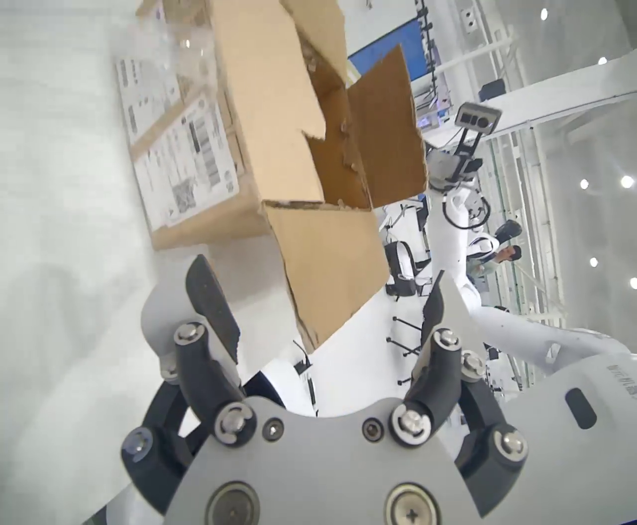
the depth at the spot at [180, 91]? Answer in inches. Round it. 7
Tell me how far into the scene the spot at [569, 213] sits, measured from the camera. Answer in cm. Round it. 644
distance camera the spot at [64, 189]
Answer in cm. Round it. 19
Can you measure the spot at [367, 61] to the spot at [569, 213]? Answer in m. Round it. 7.45
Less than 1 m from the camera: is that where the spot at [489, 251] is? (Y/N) N
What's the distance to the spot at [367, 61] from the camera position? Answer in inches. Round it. 124
